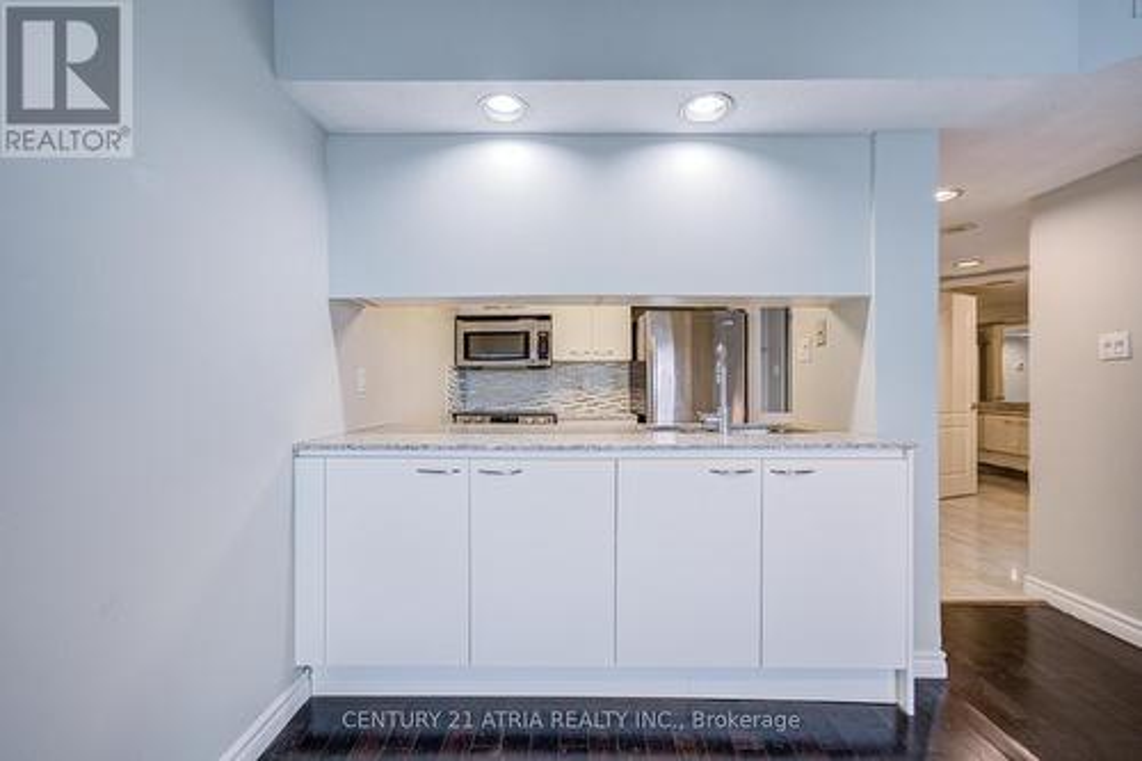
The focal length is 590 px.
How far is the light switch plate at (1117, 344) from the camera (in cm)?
265.2
